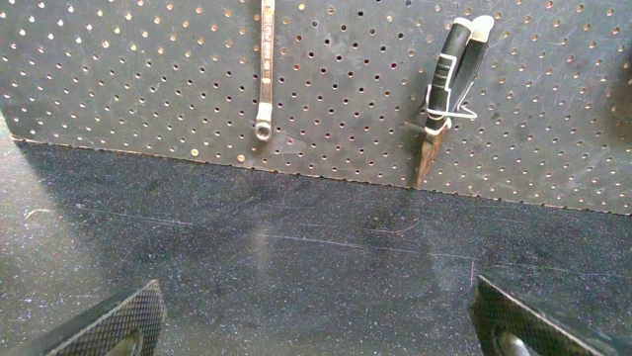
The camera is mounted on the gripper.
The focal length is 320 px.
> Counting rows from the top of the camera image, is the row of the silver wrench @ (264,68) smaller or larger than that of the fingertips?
smaller
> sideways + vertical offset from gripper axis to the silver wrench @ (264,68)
5.7 centimetres left, then 3.3 centimetres up
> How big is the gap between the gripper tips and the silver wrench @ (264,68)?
24.4 centimetres
